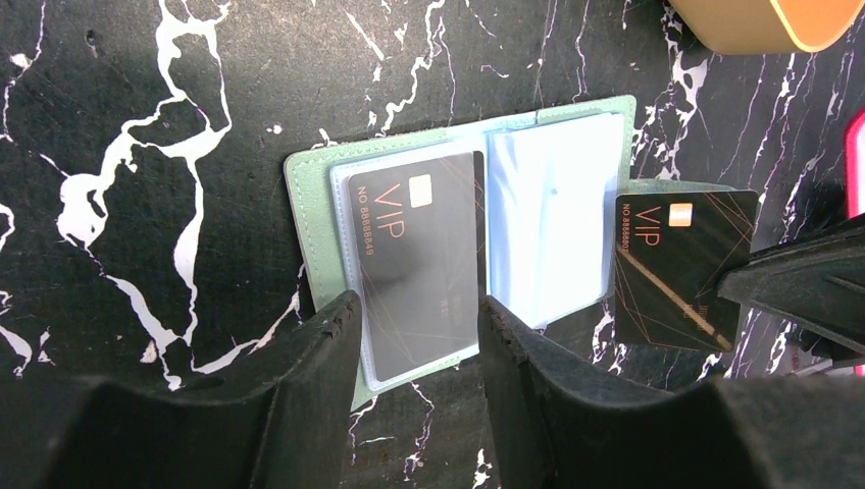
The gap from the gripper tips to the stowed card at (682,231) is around 12.7 cm.
